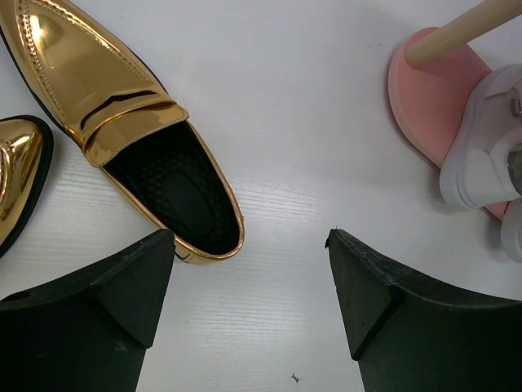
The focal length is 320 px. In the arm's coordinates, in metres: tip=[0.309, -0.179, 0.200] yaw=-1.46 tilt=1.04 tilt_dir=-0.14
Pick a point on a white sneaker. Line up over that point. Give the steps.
White sneaker: at (479, 175)
Where the gripper would land: (192, 234)
Error right in the picture: about 0.329 m
Error up in the picture: about 0.065 m
Picture right, in the arm's axes = (cos(yaw), sin(yaw)) = (cos(-1.46), sin(-1.46)) = (0.111, -0.994)
Picture up, in the arm's axes = (-sin(yaw), cos(yaw)) = (0.994, 0.111)
Move = error right * picture right + error up * picture up = 0.329 * (0.111, -0.994) + 0.065 * (0.994, 0.111) = (0.101, -0.320) m
Target = tip + move = (0.309, -0.179) + (0.101, -0.320) = (0.410, -0.499) m
Distance to move = sqrt(0.101^2 + (-0.320)^2) = 0.336 m
Lined up before the move (within 0.02 m)? 0.336 >= 0.02, so no
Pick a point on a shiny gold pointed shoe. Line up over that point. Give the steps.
Shiny gold pointed shoe: at (96, 90)
Where the gripper would land: (192, 234)
Error right in the picture: about -0.080 m
Error up in the picture: about 0.111 m
Picture right, in the arm's axes = (cos(yaw), sin(yaw)) = (cos(-1.46), sin(-1.46)) = (0.111, -0.994)
Picture up, in the arm's axes = (-sin(yaw), cos(yaw)) = (0.994, 0.111)
Move = error right * picture right + error up * picture up = -0.080 * (0.111, -0.994) + 0.111 * (0.994, 0.111) = (0.101, 0.092) m
Target = tip + move = (0.309, -0.179) + (0.101, 0.092) = (0.410, -0.087) m
Distance to move = sqrt(0.101^2 + 0.092^2) = 0.137 m
Lined up before the move (within 0.02 m)? 0.137 >= 0.02, so no
